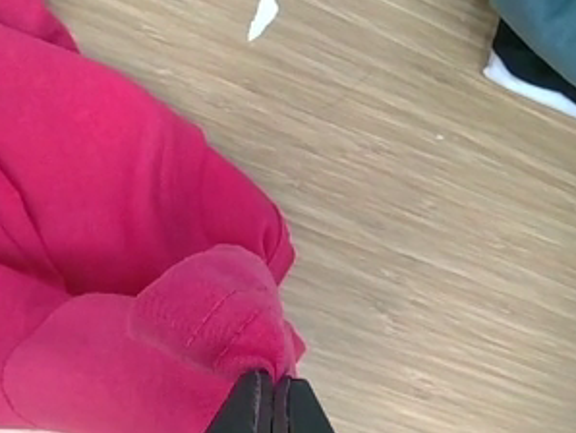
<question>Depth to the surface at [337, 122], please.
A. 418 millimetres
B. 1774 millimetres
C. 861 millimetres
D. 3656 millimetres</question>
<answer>A</answer>
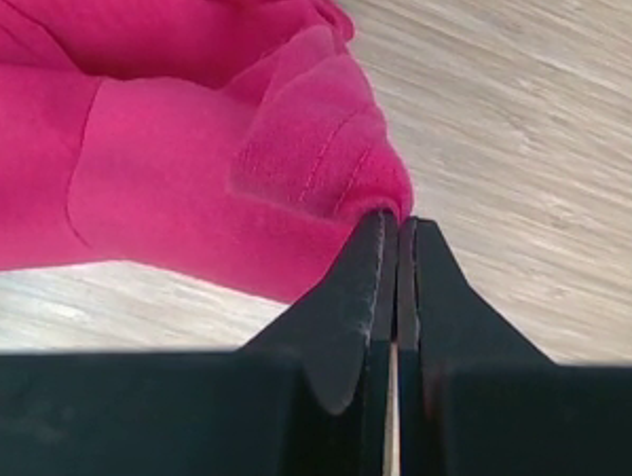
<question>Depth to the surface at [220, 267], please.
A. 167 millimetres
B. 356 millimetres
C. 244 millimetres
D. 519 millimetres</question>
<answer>C</answer>
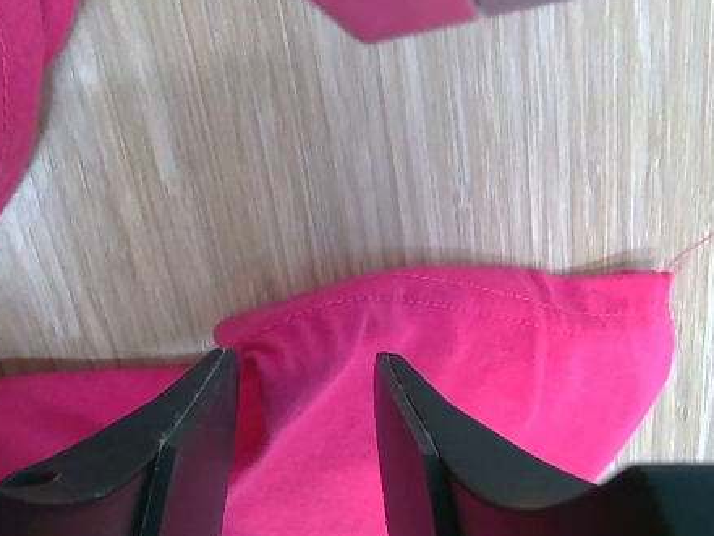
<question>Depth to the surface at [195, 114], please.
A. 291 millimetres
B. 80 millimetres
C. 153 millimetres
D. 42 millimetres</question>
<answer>C</answer>
